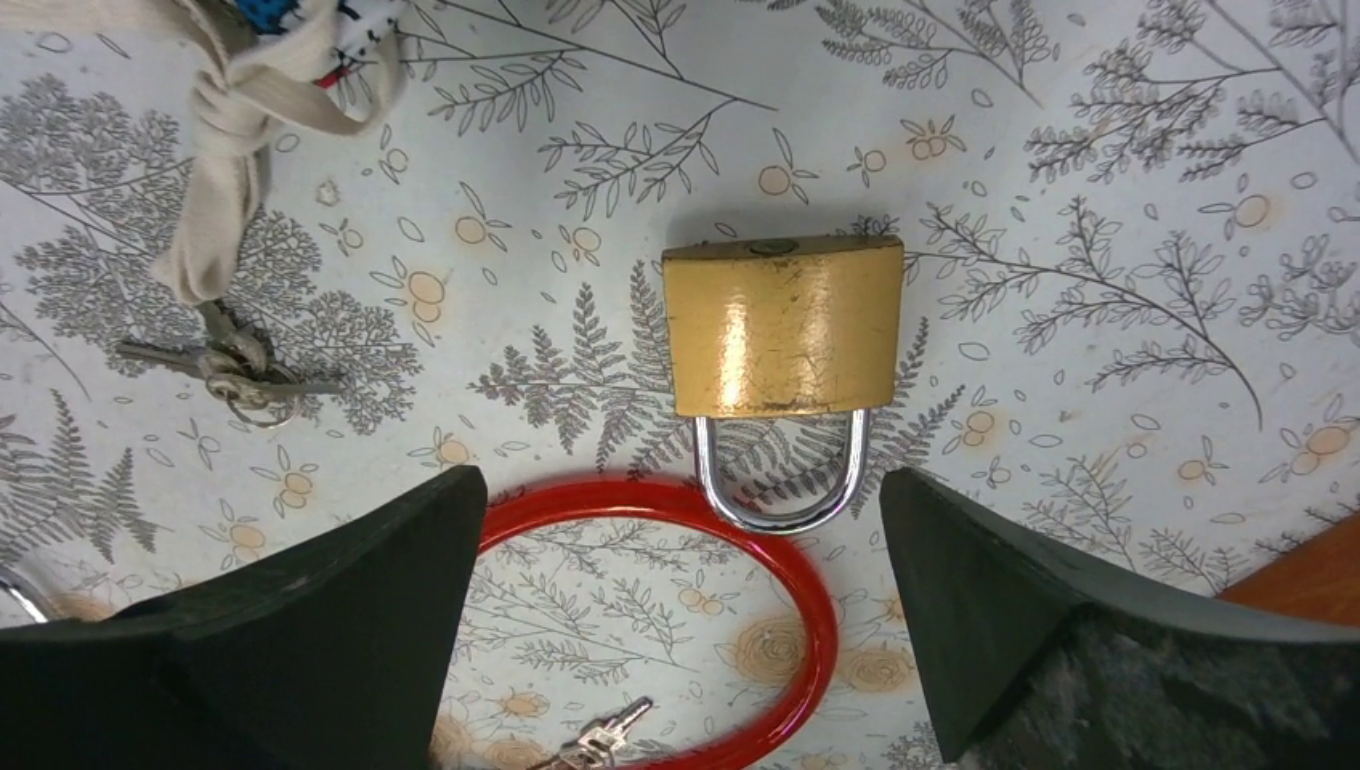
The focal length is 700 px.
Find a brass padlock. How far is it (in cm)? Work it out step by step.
Location: (786, 303)
Endpoints: (675, 393), (894, 379)
Size in pixels = √((894 − 675)² + (393 − 379)²) = 219 px
Physical size ≈ 6.5 cm
Distance from the camera = focal length × physical size / size in pixels = 700 × 6.5 / 219 = 20.8 cm
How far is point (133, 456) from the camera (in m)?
0.242
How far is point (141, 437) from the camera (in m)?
0.238
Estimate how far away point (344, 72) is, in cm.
17.0
